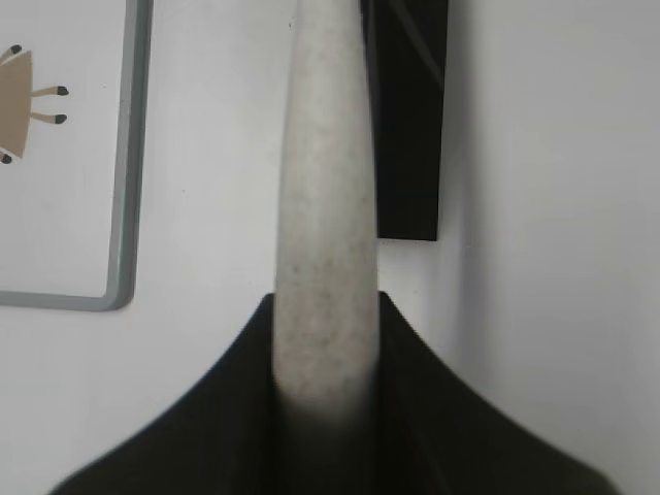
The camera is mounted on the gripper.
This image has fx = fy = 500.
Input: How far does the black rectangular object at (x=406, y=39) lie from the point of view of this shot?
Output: 196 mm
